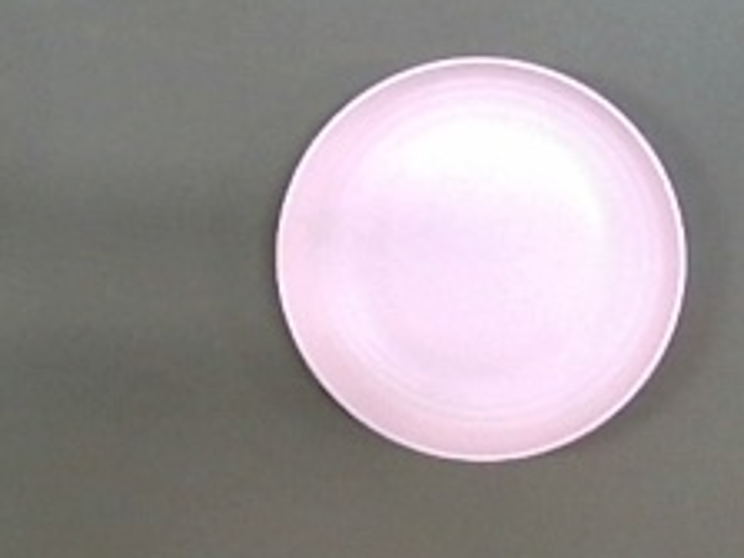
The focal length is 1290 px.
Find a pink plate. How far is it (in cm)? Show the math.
Location: (483, 254)
Endpoints: (274, 260), (685, 260)
Apparent size = 685 - 274 = 411 px
True size ≈ 19.8 cm
Distance from the camera = focal length * true size / apparent size = 1290 * 19.8 / 411 = 62.1 cm
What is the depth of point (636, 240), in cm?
62.0
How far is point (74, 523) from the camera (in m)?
0.66
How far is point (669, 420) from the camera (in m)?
0.64
